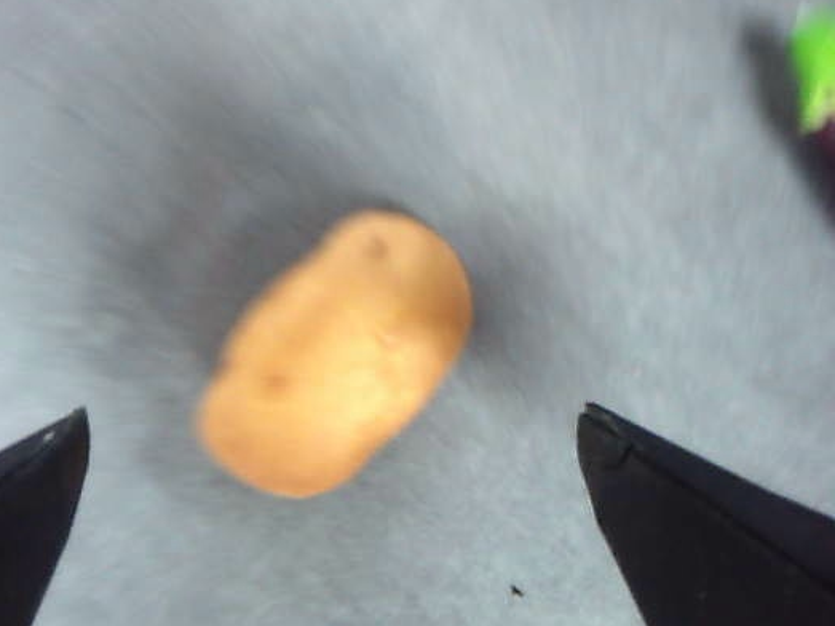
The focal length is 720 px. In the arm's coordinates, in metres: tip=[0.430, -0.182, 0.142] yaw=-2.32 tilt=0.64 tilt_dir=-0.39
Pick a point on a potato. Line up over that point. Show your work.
Potato: pixel (336, 356)
Going straight down, the gripper lands at: (429, 442)
Gap right in the image ≈ -0.018 m
Gap up in the image ≈ 0.023 m
Image right, in the arm's axes = (cos(yaw), sin(yaw)) = (cos(-2.32), sin(-2.32)) = (-0.681, -0.732)
Image up, in the arm's axes = (-sin(yaw), cos(yaw)) = (0.732, -0.681)
Move = gap right × image right + gap up × image up = -0.018 × (-0.681, -0.732) + 0.023 × (0.732, -0.681) = (0.029, -0.002) m
Goal = tip + move = (0.430, -0.182) + (0.029, -0.002) = (0.459, -0.184) m
Distance to move = √(0.029² + (-0.002)²) = 0.029 m
Lined up before moving (within 0.02 m)? 0.029 ≥ 0.02, so no
